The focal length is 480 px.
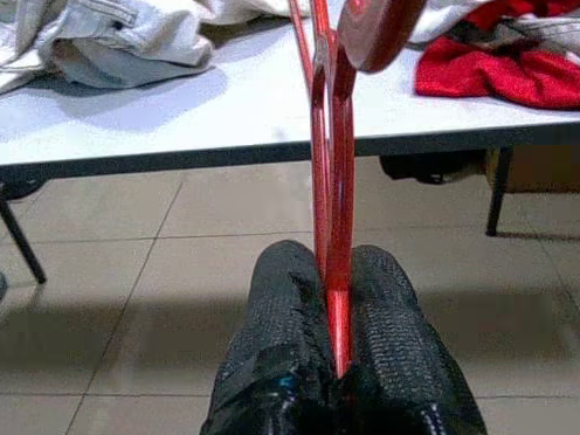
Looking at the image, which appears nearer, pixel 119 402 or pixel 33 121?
pixel 33 121

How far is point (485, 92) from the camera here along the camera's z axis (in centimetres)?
37.7

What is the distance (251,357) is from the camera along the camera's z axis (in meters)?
0.060

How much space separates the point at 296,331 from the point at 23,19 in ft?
1.870

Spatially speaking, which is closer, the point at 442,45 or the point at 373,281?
the point at 373,281

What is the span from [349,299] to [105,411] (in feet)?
3.534

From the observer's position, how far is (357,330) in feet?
0.222

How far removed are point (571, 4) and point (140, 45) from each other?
368 mm

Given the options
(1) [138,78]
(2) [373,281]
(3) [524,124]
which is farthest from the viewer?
(1) [138,78]

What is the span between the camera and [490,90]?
38.2 cm

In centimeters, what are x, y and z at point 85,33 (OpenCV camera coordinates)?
(-17.8, -16.1, 41.4)

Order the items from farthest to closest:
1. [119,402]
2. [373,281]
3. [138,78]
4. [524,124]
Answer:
[119,402], [138,78], [524,124], [373,281]

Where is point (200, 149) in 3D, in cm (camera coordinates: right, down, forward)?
(-6.9, -5.2, 36.2)

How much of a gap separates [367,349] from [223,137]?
32.4cm

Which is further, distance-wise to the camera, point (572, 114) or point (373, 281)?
point (572, 114)

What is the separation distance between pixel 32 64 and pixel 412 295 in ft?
1.739

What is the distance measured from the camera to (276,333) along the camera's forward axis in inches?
2.44

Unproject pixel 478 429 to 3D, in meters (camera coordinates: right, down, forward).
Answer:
(0.023, 0.025, 0.055)

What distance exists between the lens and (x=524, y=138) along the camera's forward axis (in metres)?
0.343

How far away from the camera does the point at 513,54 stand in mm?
416

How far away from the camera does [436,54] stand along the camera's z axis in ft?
1.432

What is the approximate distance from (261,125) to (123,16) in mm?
159

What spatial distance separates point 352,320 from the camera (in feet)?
0.234
